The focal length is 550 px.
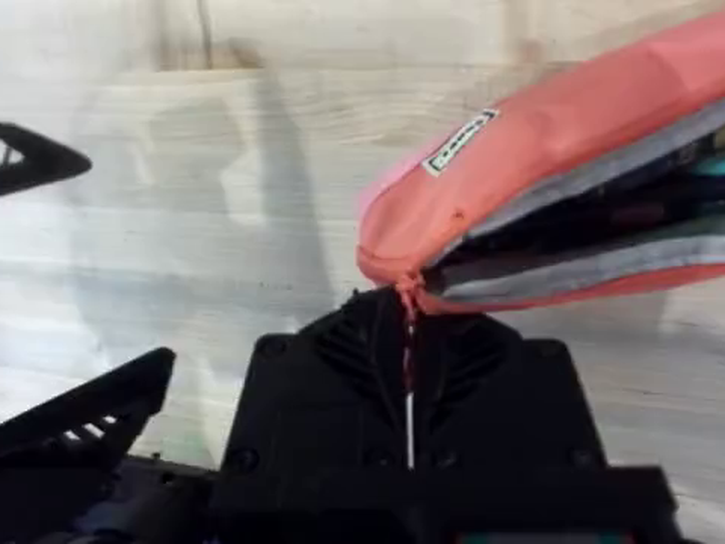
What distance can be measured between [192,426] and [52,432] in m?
0.190

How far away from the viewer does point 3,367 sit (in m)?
0.484

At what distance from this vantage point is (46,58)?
0.399 metres

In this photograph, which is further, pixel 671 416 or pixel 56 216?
pixel 56 216

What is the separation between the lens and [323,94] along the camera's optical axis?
335mm

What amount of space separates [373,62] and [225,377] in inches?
9.44

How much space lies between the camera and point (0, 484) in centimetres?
22.9

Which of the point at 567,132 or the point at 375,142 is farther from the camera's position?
the point at 375,142

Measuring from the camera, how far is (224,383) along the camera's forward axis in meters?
0.410

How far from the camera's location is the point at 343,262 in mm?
355

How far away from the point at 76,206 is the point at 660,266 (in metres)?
0.390

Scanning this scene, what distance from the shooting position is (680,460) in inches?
12.14

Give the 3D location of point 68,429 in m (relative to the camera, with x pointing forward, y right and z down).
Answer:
(0.250, -0.126, 0.068)

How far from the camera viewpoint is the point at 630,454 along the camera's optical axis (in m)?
0.318

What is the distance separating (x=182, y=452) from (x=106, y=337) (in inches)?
4.13

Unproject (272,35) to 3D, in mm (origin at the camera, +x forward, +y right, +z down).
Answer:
(339, -54, -144)

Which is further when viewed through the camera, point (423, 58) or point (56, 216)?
point (56, 216)
